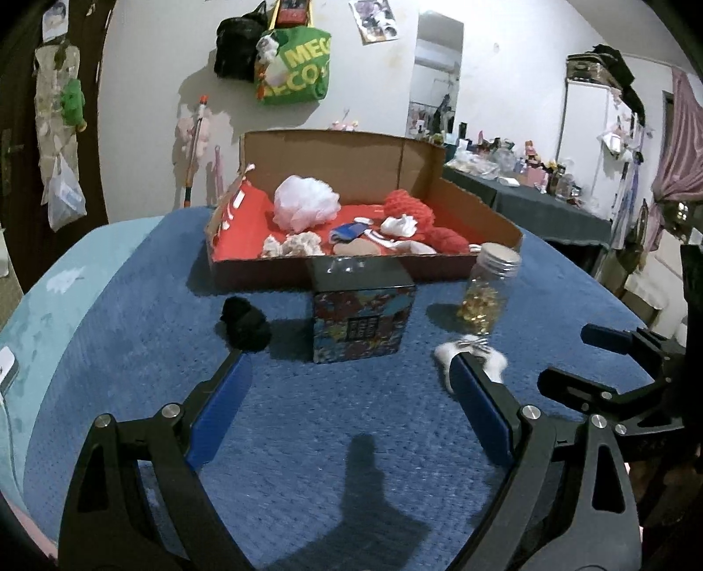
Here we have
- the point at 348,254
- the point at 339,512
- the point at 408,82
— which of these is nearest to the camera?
the point at 339,512

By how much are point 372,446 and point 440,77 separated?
1629 millimetres

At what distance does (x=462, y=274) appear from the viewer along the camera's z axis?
298 millimetres

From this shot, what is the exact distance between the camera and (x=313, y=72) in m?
0.900

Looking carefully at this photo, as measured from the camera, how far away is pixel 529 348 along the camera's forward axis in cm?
21.6

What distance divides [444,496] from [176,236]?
16.88 inches

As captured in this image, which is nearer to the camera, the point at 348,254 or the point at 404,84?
the point at 348,254

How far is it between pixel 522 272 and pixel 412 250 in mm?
186

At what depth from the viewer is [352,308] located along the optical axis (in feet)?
0.554

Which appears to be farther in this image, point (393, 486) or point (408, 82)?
point (408, 82)

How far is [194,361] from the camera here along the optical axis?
17.2 centimetres

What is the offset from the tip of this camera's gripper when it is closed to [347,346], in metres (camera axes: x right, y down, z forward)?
(-0.001, 0.012, 0.057)

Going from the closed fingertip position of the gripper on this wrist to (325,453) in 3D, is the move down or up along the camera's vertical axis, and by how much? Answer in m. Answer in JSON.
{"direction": "down", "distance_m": 0.064}

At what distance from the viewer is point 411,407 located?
0.163 metres

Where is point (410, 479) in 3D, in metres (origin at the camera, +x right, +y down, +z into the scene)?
(0.034, 0.112, 0.119)

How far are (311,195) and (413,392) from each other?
272mm

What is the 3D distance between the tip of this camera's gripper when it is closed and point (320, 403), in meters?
0.057

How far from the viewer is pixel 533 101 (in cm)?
122.9

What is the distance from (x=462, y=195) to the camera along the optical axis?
0.401 meters

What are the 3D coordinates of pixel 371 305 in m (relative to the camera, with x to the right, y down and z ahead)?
(0.014, 0.016, 0.172)

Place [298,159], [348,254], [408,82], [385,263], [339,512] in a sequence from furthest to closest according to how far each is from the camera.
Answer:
[408,82], [298,159], [348,254], [385,263], [339,512]

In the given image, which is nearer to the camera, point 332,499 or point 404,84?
point 332,499

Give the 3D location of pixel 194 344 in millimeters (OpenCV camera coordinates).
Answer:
(-122, 51, 185)

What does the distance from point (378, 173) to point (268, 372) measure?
0.406 m

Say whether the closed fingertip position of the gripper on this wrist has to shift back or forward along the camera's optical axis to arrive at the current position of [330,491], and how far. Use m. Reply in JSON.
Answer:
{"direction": "back", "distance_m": 0.019}

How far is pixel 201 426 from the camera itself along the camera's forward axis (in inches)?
2.48

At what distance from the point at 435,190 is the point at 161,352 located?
0.497 m
